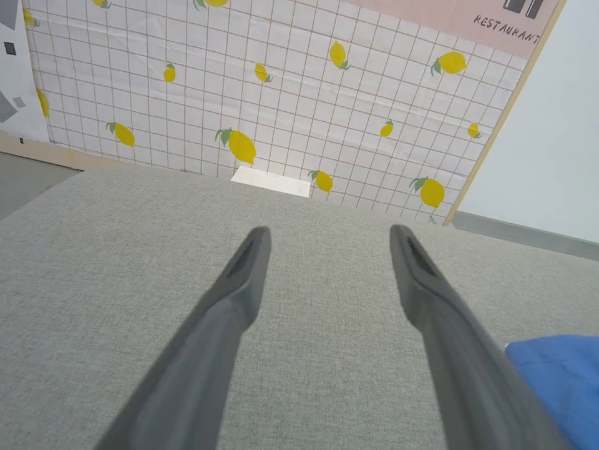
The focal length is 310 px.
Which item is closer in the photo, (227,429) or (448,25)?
(227,429)

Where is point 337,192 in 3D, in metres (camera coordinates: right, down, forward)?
(0.118, -0.102, 0.931)

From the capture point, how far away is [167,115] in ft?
2.750

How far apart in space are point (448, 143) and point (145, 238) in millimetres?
805

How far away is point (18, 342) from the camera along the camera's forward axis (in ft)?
0.625

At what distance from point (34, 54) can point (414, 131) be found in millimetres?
1021

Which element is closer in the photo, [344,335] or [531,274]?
[344,335]

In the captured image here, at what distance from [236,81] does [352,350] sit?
0.745 metres

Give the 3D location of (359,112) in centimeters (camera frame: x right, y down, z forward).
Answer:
(16.1, -30.2, 78.9)

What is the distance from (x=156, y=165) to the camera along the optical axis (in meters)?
0.922

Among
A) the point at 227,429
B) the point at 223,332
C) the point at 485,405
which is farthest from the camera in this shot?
the point at 227,429

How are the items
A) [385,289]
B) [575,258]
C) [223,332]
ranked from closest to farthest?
1. [223,332]
2. [385,289]
3. [575,258]

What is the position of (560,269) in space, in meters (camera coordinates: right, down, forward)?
(0.357, 0.062, 0.388)

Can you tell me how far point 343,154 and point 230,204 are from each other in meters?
0.575

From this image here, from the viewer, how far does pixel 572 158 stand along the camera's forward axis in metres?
0.974

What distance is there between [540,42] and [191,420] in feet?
3.196

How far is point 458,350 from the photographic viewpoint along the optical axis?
61 mm

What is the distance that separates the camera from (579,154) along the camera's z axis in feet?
3.164

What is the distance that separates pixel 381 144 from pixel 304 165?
229 mm

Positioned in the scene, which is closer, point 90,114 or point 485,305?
point 485,305

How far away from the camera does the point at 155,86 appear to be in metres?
0.796

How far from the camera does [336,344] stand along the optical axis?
0.222m

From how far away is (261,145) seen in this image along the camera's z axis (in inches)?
34.05
